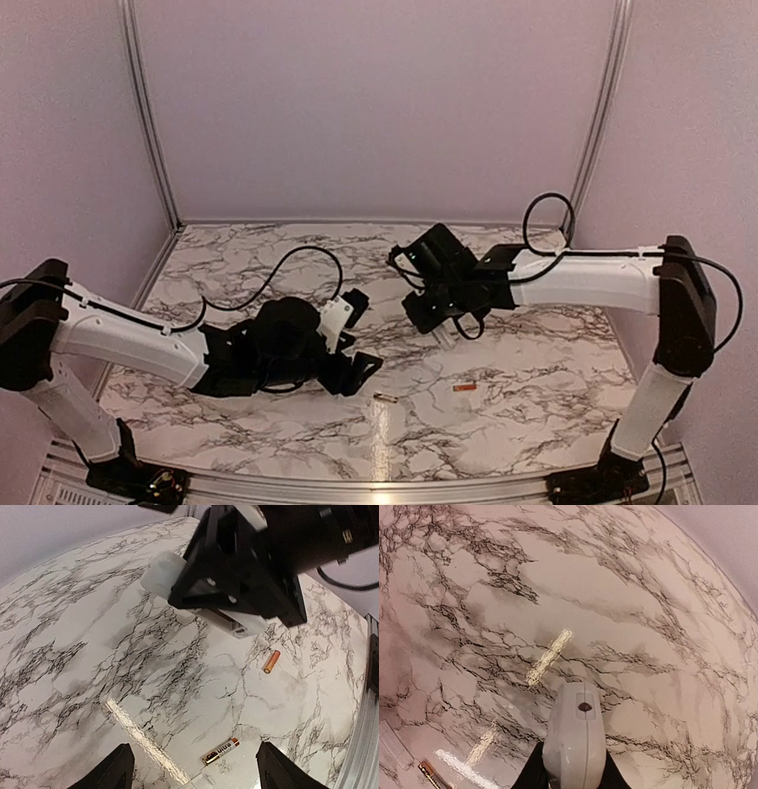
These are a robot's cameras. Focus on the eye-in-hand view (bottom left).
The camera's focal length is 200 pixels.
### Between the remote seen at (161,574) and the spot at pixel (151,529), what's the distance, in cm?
Just about 47.9 cm.

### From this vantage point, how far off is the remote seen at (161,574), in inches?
I'd say 6.0 in.

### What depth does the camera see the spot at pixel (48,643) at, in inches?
Estimated at 9.6 in.

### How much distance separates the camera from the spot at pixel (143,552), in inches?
It's about 16.4 in away.

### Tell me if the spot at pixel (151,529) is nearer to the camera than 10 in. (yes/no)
No.

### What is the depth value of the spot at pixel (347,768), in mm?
It's 188 mm away.

